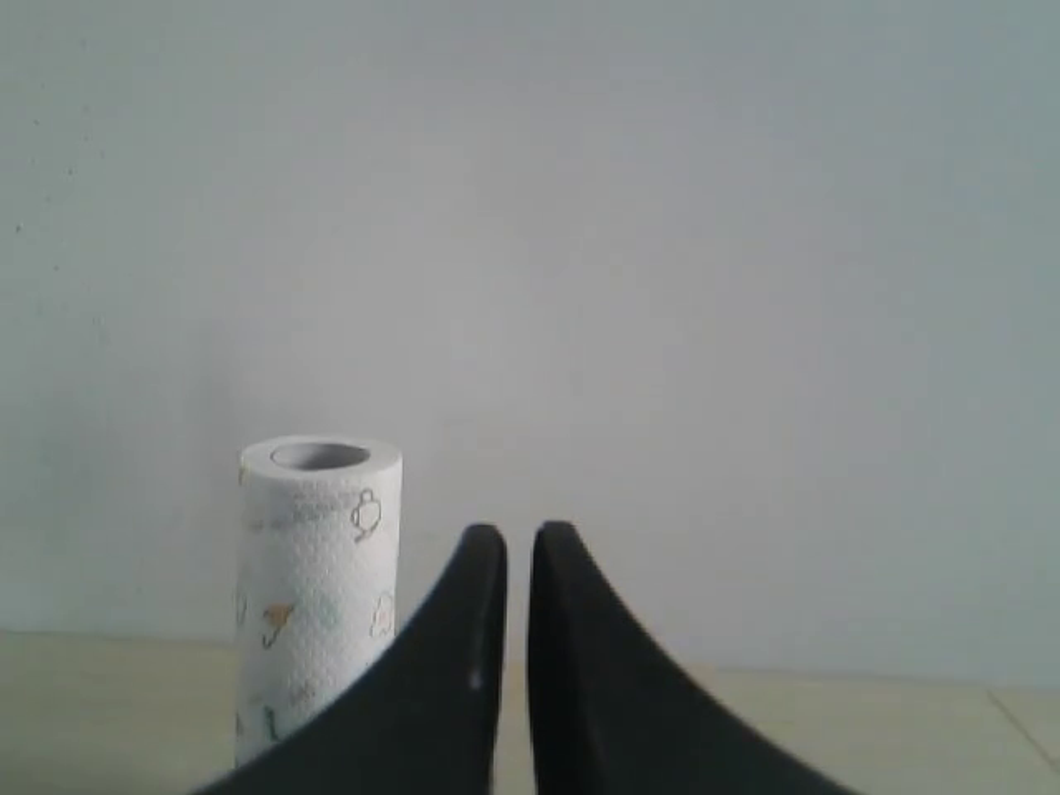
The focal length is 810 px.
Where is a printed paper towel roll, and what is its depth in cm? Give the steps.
Position in the image: (322, 496)
Endpoints: (238, 600), (393, 603)
Size in the image = √((393 - 238)² + (603 - 600)²) = 155 px
Real size ≈ 7.7 cm
Distance = focal length × real size / size in the image = 810 × 7.7 / 155 = 40.2 cm
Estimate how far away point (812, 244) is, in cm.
60.6
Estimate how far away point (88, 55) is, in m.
0.611
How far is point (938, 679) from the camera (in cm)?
67.1
